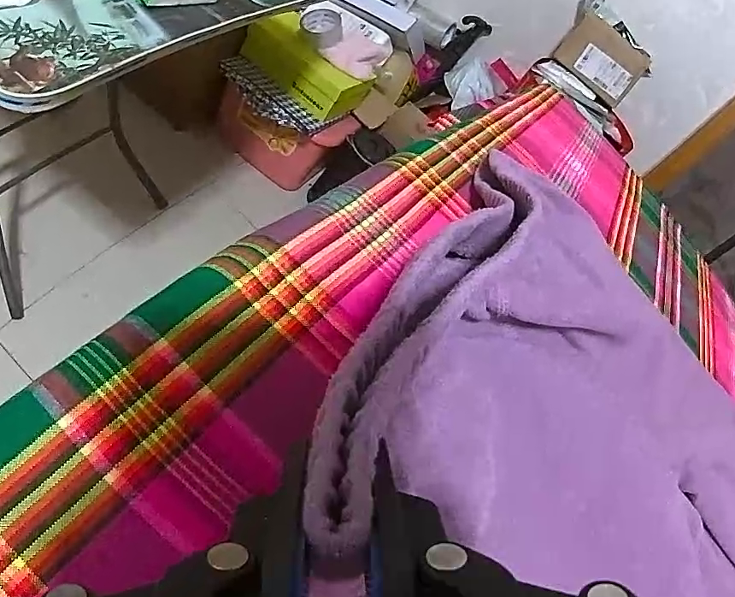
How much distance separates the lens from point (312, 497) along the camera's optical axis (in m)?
0.102

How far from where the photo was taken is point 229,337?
0.578 ft

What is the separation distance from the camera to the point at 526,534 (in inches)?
7.26

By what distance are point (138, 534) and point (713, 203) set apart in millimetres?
1829

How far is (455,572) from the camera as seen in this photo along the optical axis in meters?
0.074

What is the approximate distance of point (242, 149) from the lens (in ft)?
4.031

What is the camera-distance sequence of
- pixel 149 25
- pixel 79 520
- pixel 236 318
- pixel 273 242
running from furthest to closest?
pixel 149 25, pixel 273 242, pixel 236 318, pixel 79 520

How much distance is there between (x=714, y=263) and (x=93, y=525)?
6.342 feet

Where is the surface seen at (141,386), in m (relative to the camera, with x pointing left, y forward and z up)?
(0.070, 0.150, -0.027)

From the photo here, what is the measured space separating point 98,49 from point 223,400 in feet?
1.288

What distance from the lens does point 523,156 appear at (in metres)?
0.401

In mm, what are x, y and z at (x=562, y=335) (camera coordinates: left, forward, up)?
(-97, 247, -18)

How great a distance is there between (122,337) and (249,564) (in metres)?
0.106

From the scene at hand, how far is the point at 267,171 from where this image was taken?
49.01 inches

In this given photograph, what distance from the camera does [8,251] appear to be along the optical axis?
80.9 cm

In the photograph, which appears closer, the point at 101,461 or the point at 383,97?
the point at 101,461

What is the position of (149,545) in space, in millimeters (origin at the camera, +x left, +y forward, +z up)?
(60, 125, -69)

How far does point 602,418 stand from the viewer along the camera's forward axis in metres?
0.236

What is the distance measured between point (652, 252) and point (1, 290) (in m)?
0.983

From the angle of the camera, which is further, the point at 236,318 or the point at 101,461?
the point at 236,318

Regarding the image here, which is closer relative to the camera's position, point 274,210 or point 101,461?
point 101,461

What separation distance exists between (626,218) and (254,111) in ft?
2.696

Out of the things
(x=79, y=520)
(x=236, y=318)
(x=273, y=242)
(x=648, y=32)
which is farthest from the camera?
(x=648, y=32)
